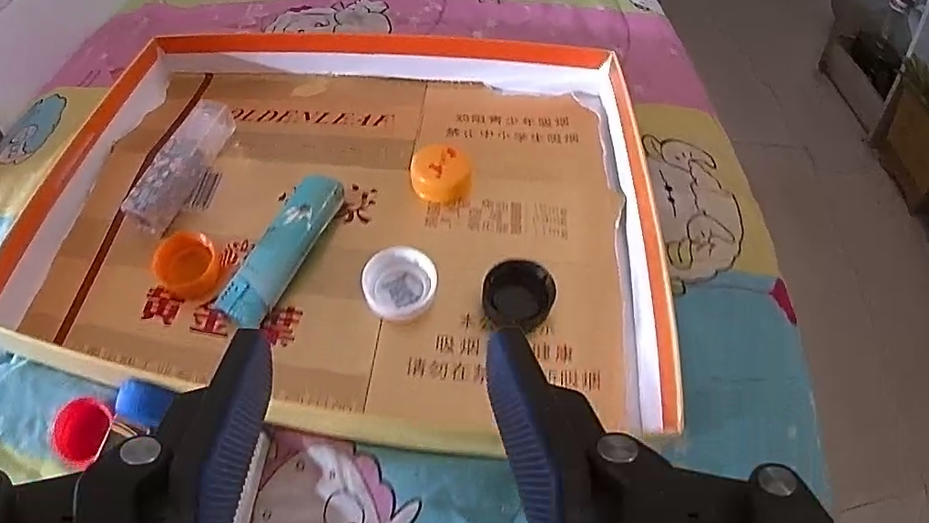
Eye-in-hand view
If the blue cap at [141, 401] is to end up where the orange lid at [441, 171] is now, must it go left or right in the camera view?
right
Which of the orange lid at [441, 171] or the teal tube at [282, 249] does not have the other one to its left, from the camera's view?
the teal tube
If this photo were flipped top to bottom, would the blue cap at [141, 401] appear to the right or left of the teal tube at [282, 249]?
left
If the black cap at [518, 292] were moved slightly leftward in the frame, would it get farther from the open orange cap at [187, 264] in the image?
no
